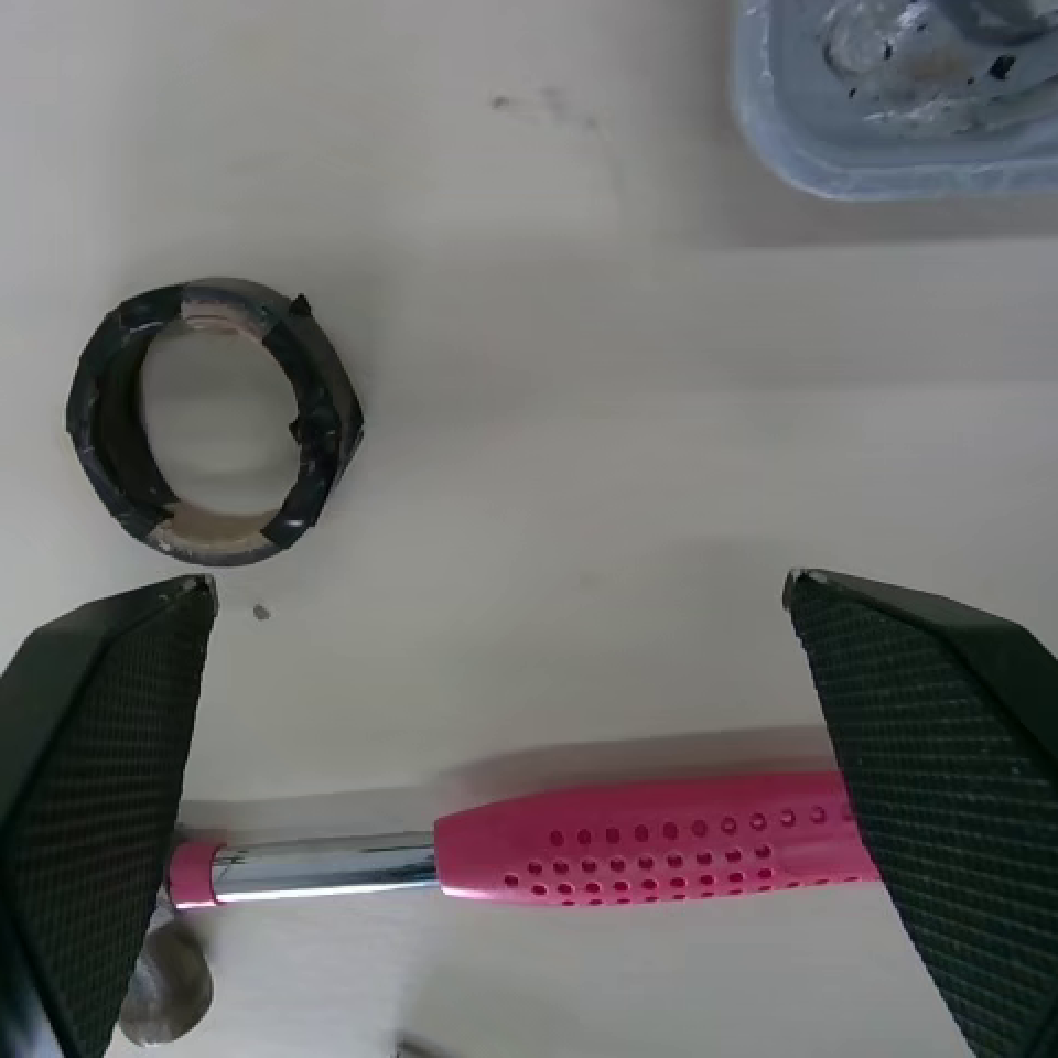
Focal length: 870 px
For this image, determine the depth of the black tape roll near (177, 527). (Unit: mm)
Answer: Roughly 142 millimetres.
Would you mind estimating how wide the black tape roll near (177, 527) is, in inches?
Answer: Close to 1.7 inches.
